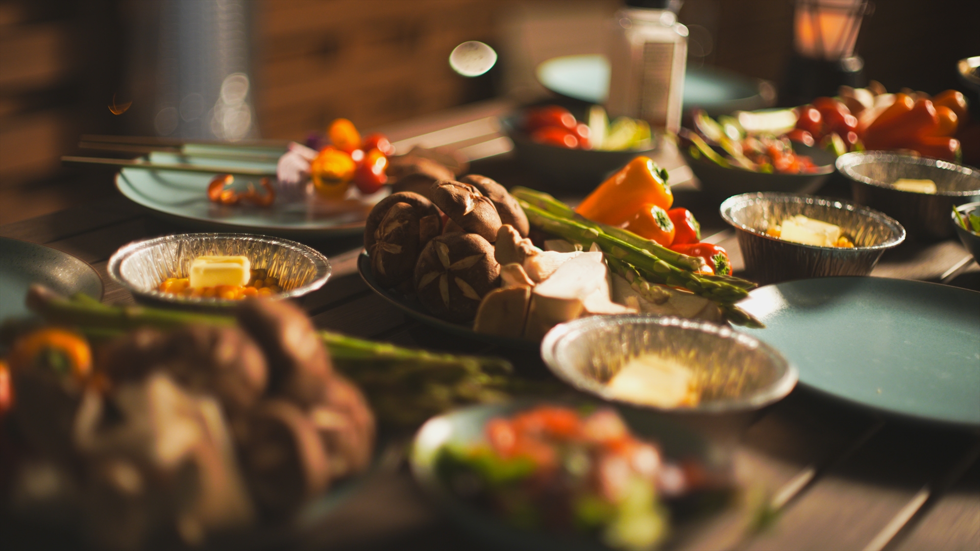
(1) Looking at this picture, how long is the dark green plate located at (696,83)?
Solution: Approximately 273 mm
(2) In the real world, how wide is the skewer stick located at (165,168)?
Solution: Approximately 3 mm
(3) Quick one: depth of the dark green plate located at (696,83)?
Solution: Approximately 1469 mm
(4) How long is the foil pie tin located at (187,247) at its longest point?
Solution: Approximately 133 mm
